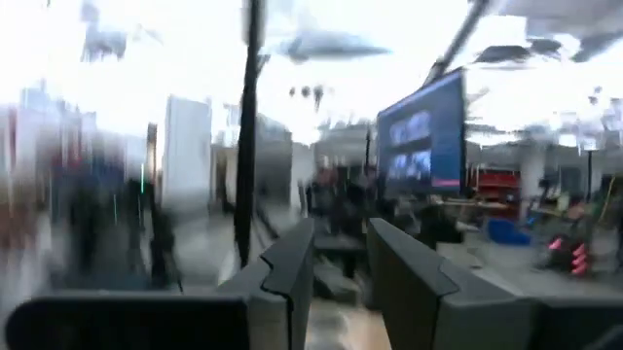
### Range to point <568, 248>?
Approximately 4198 mm.

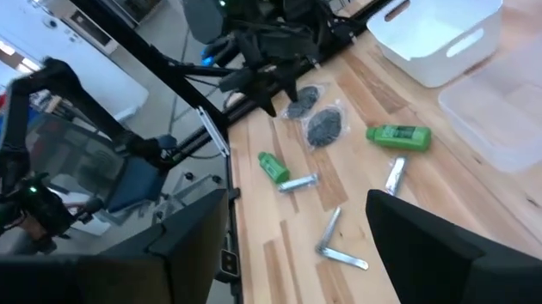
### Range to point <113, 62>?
Approximately 4410 mm.

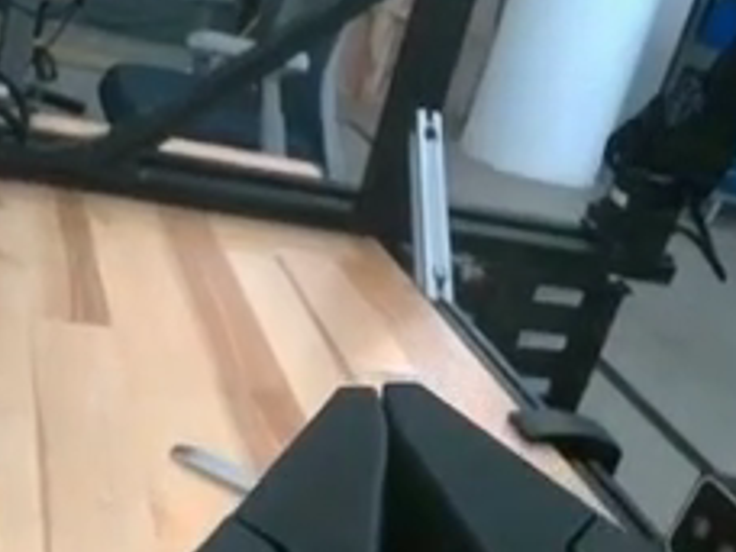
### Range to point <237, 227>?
Approximately 756 mm.

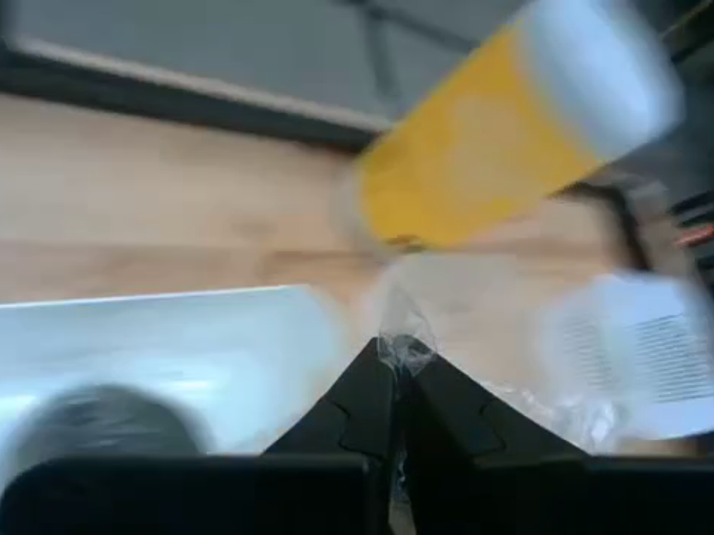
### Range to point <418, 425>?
Approximately 80 mm.

